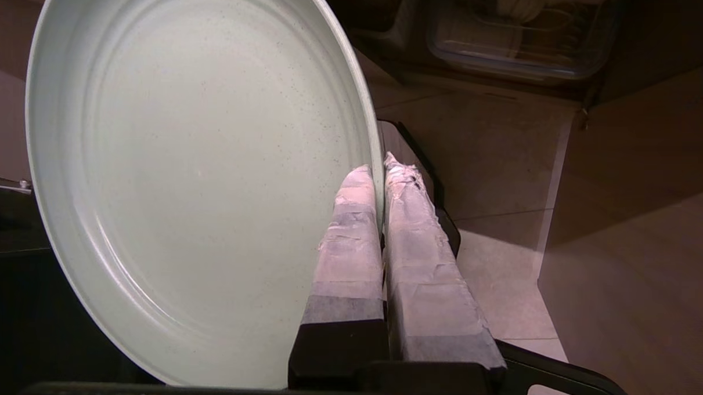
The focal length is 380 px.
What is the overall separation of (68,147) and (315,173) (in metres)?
0.137

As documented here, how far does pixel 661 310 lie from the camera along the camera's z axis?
342mm

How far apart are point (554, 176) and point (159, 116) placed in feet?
2.874

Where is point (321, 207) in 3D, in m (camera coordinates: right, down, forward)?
(-0.013, 0.005, 0.163)

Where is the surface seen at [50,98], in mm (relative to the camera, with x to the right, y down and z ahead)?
(-147, -49, 181)

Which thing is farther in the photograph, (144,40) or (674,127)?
(674,127)

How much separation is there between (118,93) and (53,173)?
0.056 metres

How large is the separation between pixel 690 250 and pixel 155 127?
40.9 cm

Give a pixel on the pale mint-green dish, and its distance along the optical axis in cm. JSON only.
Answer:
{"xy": [197, 175], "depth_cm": 18.3}

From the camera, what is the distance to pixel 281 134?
0.163 m

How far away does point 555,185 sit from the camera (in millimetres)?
867

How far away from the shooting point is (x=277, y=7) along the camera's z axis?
5.71 inches

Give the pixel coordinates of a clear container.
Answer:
(527, 30)

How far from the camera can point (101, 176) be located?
19.8cm

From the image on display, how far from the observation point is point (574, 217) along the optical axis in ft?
2.192

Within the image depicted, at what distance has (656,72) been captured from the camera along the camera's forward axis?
0.427 meters

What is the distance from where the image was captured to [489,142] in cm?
88.9

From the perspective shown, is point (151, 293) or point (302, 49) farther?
point (151, 293)

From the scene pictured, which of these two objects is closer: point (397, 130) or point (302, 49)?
point (302, 49)
